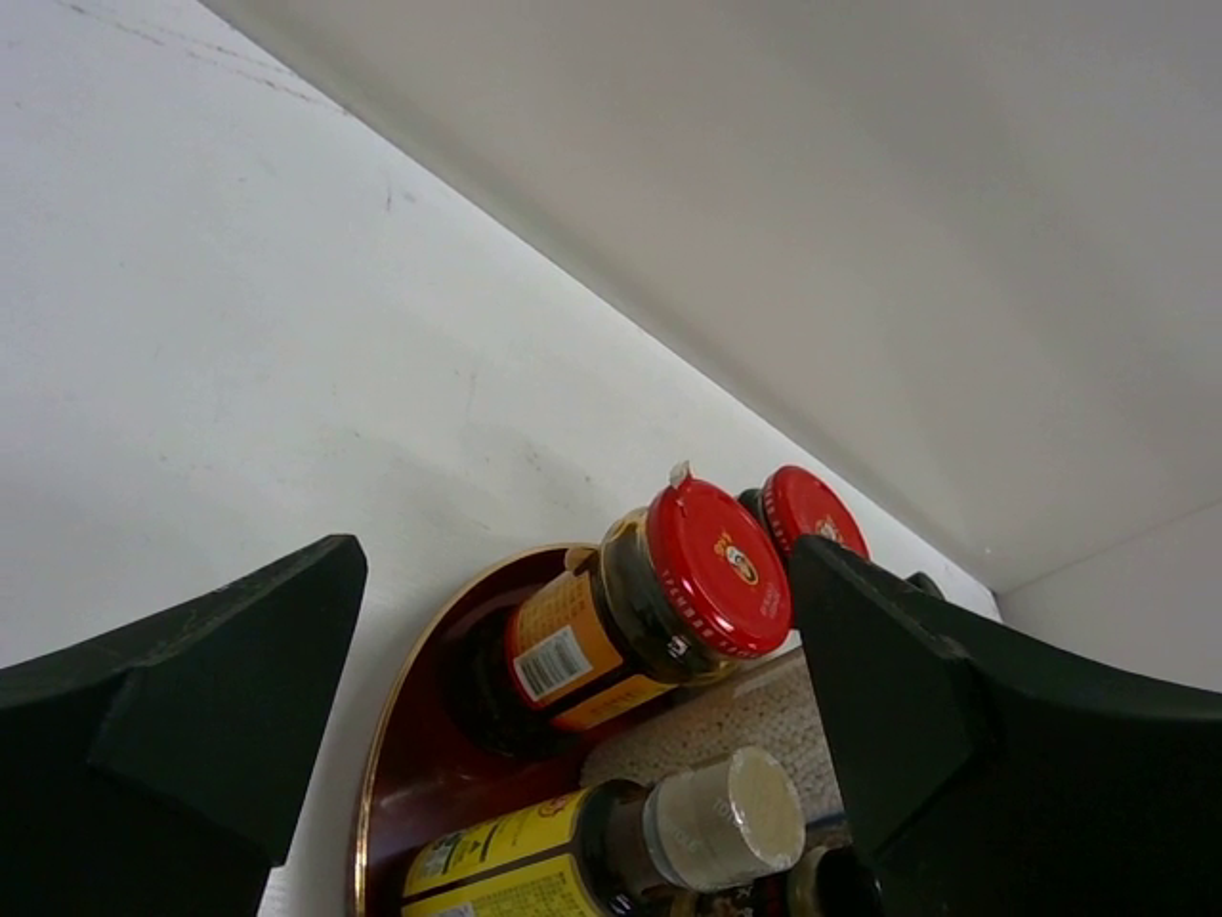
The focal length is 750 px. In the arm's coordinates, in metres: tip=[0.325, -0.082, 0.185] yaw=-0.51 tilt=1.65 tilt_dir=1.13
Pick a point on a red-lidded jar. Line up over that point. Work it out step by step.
Red-lidded jar: at (680, 597)
Going straight down, the gripper lands at: (233, 804)
Offset right in the image ≈ 0.071 m
Offset up in the image ≈ 0.042 m
Image right, in the arm's axes = (cos(yaw), sin(yaw)) = (cos(-0.51), sin(-0.51)) = (0.873, -0.488)
Image up, in the arm's axes = (-sin(yaw), cos(yaw)) = (0.488, 0.873)
Move = offset right × image right + offset up × image up = 0.071 × (0.873, -0.488) + 0.042 × (0.488, 0.873) = (0.082, 0.002) m
Goal = tip + move = (0.325, -0.082) + (0.082, 0.002) = (0.407, -0.080) m
Length of the move = √(0.082² + 0.002²) = 0.082 m
Lined up already (within 0.02 m)? 0.082 ≥ 0.02, so no
